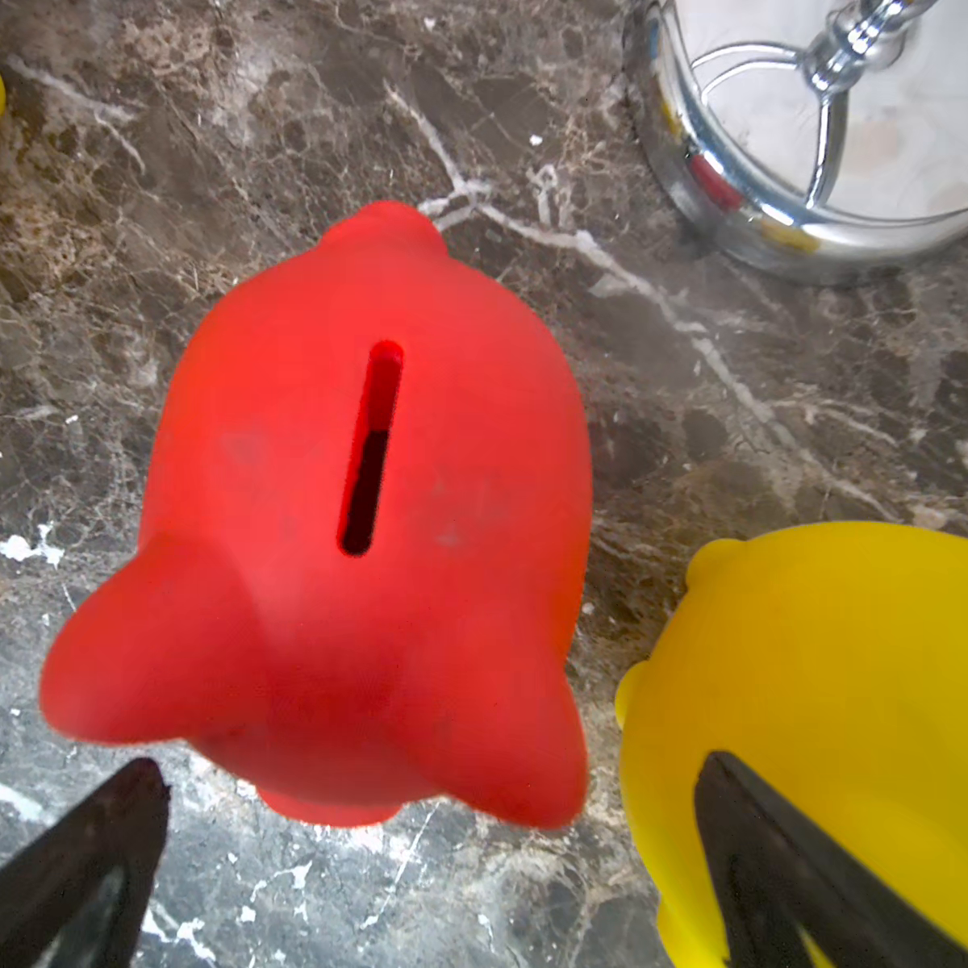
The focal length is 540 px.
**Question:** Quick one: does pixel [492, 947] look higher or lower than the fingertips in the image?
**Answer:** lower

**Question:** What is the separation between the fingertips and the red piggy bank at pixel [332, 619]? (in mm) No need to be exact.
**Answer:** 36

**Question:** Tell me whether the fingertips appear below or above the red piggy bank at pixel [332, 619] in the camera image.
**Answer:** below

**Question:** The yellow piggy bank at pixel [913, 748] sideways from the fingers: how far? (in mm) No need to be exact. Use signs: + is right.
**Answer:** 86

